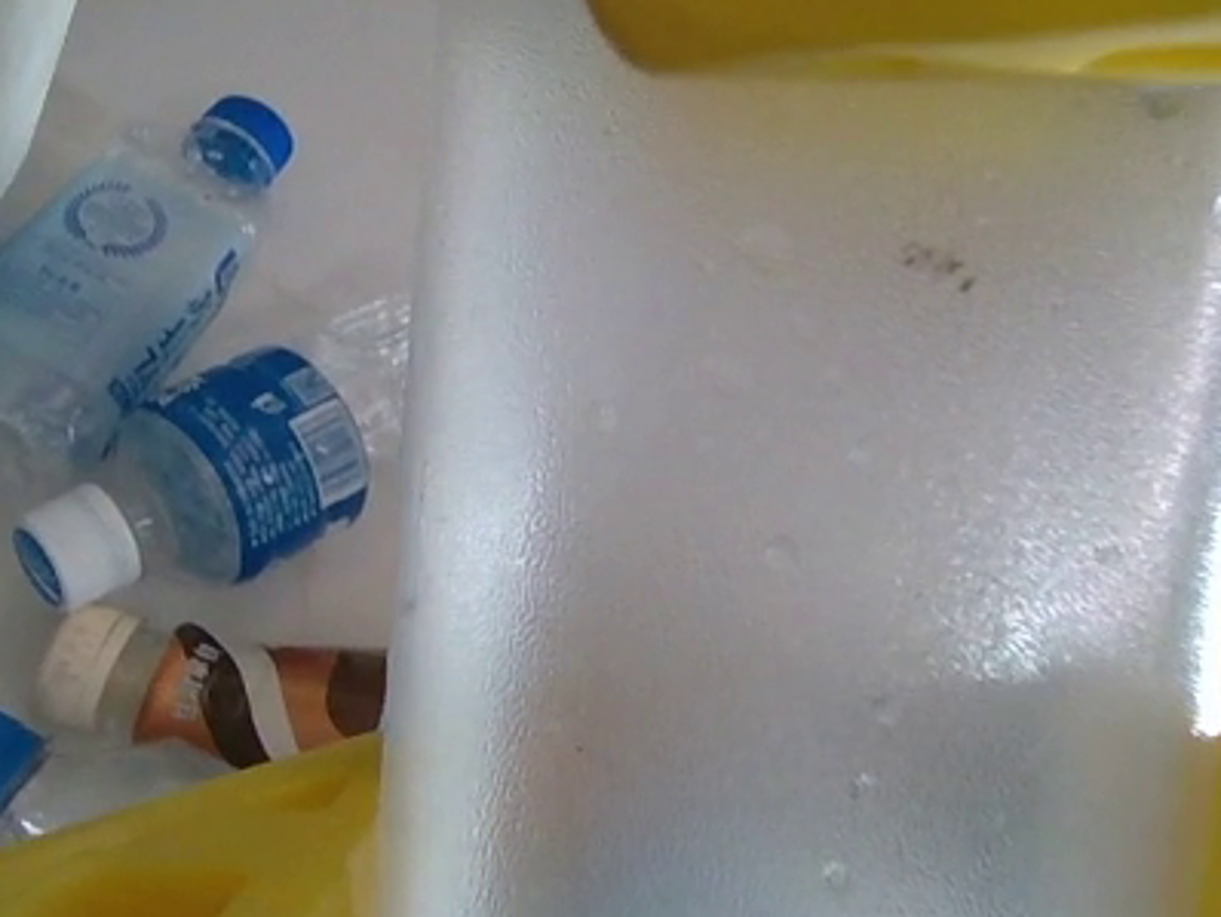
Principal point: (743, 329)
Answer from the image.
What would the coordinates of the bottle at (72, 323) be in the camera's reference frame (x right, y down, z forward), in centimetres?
(-19.3, -0.2, 34.4)

